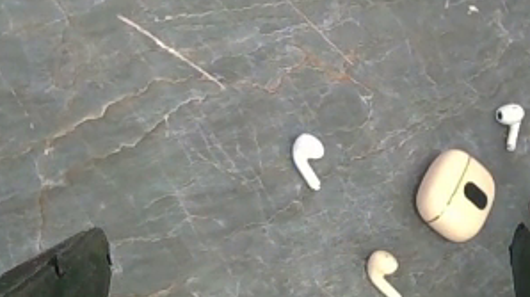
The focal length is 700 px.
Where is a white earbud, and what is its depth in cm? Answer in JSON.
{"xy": [381, 265], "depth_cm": 38.6}
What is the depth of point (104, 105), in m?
0.357
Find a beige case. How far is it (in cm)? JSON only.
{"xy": [456, 196], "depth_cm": 40.9}
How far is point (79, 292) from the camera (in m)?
0.130
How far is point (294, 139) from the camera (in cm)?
40.0
